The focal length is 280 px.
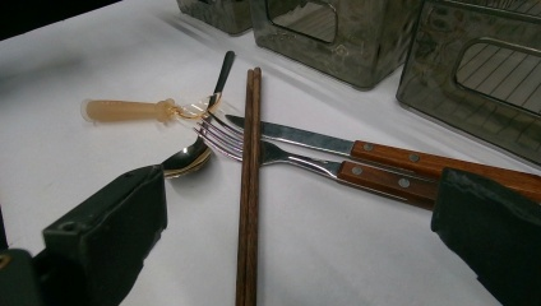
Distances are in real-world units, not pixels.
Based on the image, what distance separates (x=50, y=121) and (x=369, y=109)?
290mm

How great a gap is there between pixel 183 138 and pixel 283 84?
0.100 m

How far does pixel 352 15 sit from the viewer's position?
0.195 meters

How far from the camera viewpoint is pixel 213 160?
0.654 feet

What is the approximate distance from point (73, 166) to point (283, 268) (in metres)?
0.184

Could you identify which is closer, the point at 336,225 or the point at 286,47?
the point at 336,225

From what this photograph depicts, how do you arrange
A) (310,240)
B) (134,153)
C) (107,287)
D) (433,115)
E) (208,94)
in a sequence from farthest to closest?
1. (208,94)
2. (134,153)
3. (433,115)
4. (310,240)
5. (107,287)

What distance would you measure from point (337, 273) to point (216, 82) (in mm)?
202

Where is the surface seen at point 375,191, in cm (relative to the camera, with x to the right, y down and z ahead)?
(6.2, 2.2, 16.0)

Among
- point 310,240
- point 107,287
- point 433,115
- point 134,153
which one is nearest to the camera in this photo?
point 107,287

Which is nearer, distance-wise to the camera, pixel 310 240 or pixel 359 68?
pixel 310 240

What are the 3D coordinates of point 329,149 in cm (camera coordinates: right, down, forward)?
(4.0, -0.3, 18.6)

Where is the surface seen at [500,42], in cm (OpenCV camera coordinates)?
(11.8, -5.7, 14.1)

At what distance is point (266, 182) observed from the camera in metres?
0.180

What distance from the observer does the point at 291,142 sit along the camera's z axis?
0.197 meters

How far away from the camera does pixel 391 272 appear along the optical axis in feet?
0.440

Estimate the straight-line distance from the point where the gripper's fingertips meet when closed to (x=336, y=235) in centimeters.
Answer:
5.9

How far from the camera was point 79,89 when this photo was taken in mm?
295

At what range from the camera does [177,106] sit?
0.801 ft

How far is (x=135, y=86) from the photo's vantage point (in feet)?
0.934

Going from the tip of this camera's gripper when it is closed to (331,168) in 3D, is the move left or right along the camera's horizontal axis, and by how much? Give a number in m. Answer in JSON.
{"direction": "right", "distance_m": 0.029}

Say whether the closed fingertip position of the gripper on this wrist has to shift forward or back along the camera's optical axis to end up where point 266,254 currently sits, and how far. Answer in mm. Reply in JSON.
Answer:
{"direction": "forward", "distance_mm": 36}

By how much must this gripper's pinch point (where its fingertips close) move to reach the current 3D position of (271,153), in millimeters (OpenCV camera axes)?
(-8, -9, 79)

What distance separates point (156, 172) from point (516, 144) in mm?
197

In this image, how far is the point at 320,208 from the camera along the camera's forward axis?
162mm

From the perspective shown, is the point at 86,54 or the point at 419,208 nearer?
the point at 419,208

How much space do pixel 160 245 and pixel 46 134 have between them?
7.09 inches
